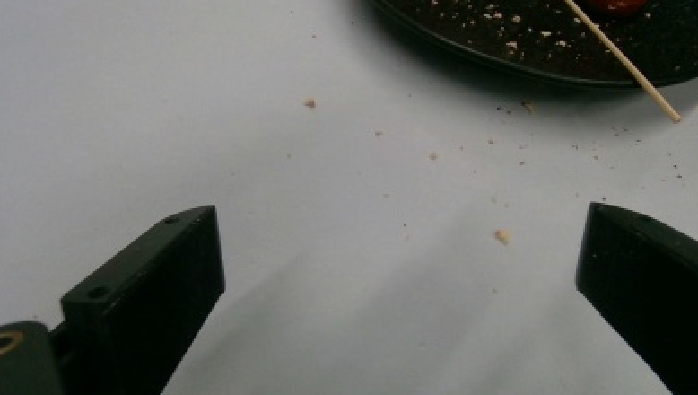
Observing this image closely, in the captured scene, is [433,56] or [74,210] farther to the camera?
[433,56]

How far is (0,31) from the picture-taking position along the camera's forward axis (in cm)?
18.2

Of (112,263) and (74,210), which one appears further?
(74,210)

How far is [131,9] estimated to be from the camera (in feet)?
0.643

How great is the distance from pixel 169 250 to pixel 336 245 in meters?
0.065

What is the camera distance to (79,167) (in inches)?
5.60

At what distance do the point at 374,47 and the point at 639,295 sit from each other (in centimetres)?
15.6

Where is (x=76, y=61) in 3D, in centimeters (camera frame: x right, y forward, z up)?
(-12.0, 17.3, 6.0)

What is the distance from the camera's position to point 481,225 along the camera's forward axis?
137mm

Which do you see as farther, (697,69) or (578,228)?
(697,69)

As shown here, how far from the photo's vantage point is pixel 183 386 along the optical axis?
0.104 m

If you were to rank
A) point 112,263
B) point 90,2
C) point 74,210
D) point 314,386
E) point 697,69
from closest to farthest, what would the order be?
point 112,263
point 314,386
point 74,210
point 697,69
point 90,2

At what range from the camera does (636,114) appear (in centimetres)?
17.5

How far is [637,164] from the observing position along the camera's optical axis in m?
0.158

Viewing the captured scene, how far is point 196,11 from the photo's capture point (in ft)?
0.652

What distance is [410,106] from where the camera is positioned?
169 millimetres

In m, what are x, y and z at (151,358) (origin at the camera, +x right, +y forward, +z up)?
(-0.033, 0.066, -0.027)

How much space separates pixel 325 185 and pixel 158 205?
5.8cm

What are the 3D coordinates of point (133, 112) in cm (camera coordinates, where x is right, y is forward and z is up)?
(-8.7, 15.8, 3.4)

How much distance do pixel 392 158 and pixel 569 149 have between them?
77mm

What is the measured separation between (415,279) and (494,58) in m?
0.094

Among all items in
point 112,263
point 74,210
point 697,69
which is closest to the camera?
point 112,263

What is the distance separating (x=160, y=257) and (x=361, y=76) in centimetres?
13.3
